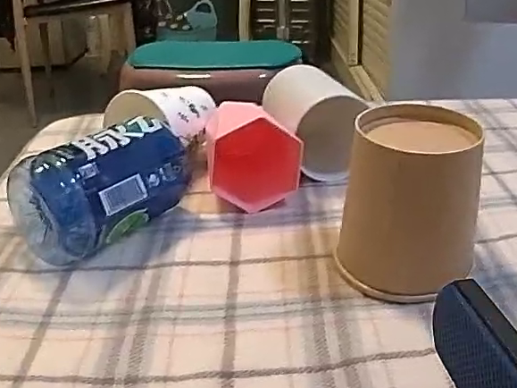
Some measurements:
To crop this photo so the white cup @ (304,100) is cut out but the brown paper cup @ (413,185) stays in, which side should be trimmed: left or right?
A) left
B) right
Answer:
A
Would pushing the brown paper cup @ (413,185) to the right, as seen from the camera, move it toward the blue bottle @ (95,189)?
A) no
B) yes
Answer:
A
Reading the image from its left edge, does the blue bottle @ (95,189) come later than the pink hexagonal cup @ (254,156)?
A) yes
B) no
Answer:
B
If the brown paper cup @ (413,185) were put where the white cup @ (304,100) is and the white cup @ (304,100) where the brown paper cup @ (413,185) is, would the white cup @ (304,100) be moving away from the camera?
A) yes
B) no
Answer:
B
If both were the same real size, which would look bigger in the photo: the brown paper cup @ (413,185) or the white cup @ (304,100)?
A) the brown paper cup
B) the white cup
Answer:
A
